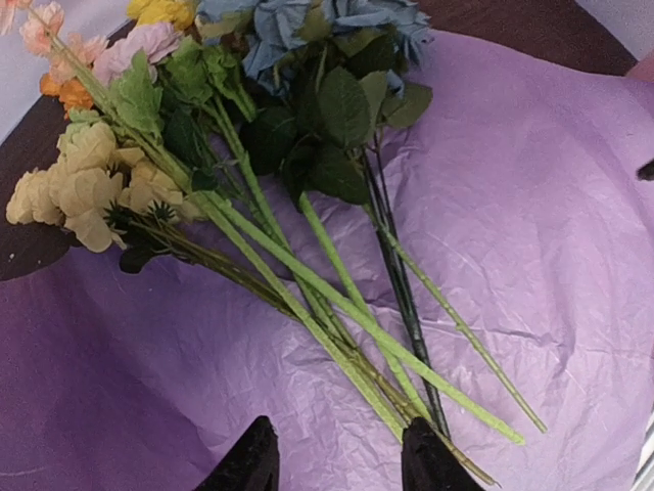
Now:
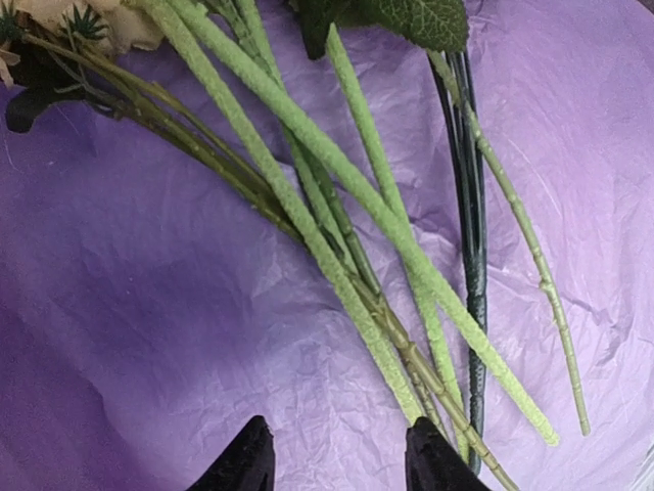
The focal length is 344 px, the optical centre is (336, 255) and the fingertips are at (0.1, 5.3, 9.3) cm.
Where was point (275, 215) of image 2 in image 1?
[287, 311]
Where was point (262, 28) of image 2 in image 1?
[265, 199]
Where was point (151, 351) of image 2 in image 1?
[225, 395]
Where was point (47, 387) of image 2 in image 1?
[166, 419]
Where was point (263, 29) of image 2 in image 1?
[266, 200]
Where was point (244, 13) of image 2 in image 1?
[253, 193]
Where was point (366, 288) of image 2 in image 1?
[344, 345]
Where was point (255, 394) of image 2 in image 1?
[290, 415]
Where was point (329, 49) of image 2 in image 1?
[303, 210]
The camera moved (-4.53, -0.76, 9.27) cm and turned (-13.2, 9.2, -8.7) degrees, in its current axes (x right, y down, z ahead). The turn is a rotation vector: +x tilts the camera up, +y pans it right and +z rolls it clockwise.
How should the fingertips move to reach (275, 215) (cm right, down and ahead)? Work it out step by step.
Match in image 1: (287, 311)
Lens distortion: small
Without the rotation = (287, 311) rotated by (13.2, -9.2, 8.7) degrees = (227, 219)
Parallax in x = 227 − 275 = -48 px
Pixels from centre = 227 − 336 = -109 px
Depth = (focal length × move right − pixels from centre × move ahead) ÷ parallax = (344 × (-4.53) − (-109) × 9.27) ÷ (-48) = (-1558.32 − (-1010.43)) ÷ (-48) = -547.89 ÷ (-48) = 11.4 cm
Right of the camera = (x − centre x) × depth ÷ focal length = (275 − 336) × 11.4 ÷ 344 = -2.0 cm
Down from the camera = (y − centre y) × depth ÷ focal length = (215 − 255) × 11.4 ÷ 344 = -1.3 cm
Offset = (right, down, depth) − fingertips = (-2.0, -1.3, 11.4) − (0.1, 5.3, 9.3) = (-2.1, -6.6, 2.1) cm
Between the fingers? no
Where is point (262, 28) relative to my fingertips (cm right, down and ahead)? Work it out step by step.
Match in image 1: (265, 199)
Lens distortion: too large to triangulate
Depth by eye ≈ 11.6 cm
Right of the camera ≈ -3.0 cm
Down from the camera ≈ -9.2 cm
Offset = (right, down, depth) − fingertips = (-3.0, -9.2, 11.6) − (0.1, 5.3, 9.3) = (-3.1, -14.5, 2.3) cm
Between the fingers? no
